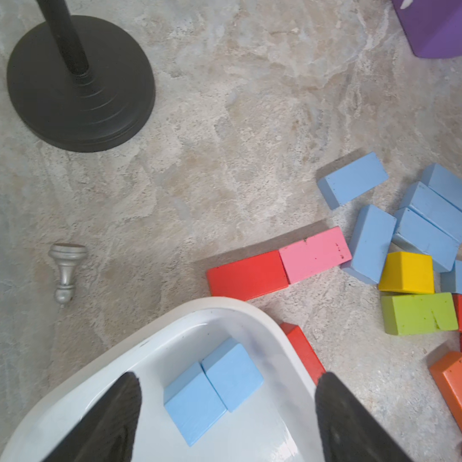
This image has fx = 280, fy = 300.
The light blue building block at 194,405 — depth? [inches] Use a full sentence. -> The light blue building block at 194,405 is at a depth of 6.9 inches.
Determine whether the red block at 251,277 is within 10 inches of the end-effector fingertips. -> yes
Before grasping the light blue building block at 194,405, what lateral and vertical alignment move is needed? [inches] Use a full sentence. -> To face the light blue building block at 194,405 head-on, the hand should translate 0.8 inches left and 3.4 inches down.
